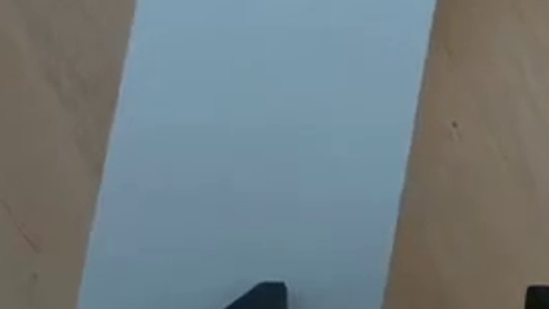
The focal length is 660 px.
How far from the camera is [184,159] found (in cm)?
11.6

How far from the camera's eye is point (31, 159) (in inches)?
6.46

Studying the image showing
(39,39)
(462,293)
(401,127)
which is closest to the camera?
(401,127)

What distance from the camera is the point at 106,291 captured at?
116mm

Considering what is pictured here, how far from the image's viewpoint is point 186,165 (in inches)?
4.54

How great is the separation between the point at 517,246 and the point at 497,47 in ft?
0.16

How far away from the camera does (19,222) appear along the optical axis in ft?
0.53

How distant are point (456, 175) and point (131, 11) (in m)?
0.09

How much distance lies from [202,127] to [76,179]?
0.06 meters

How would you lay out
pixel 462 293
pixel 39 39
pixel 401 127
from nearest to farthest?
pixel 401 127 → pixel 462 293 → pixel 39 39

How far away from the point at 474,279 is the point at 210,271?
6.8cm

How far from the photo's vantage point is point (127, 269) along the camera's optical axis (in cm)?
11.6

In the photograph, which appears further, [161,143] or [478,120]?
[478,120]

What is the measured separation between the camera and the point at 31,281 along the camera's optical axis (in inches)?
6.18

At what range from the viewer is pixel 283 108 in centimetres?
11.5

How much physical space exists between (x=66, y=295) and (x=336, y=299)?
7.4 cm

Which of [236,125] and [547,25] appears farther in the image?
[547,25]

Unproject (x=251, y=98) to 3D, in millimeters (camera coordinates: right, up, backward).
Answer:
(-4, 9, -115)

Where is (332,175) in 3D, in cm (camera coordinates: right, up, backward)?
(1.0, -0.4, -11.2)

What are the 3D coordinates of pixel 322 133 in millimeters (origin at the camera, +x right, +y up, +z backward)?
(8, 4, -113)

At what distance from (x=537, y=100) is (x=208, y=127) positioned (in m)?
0.09

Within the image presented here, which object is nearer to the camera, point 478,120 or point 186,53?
point 186,53

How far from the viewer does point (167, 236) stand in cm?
11.5
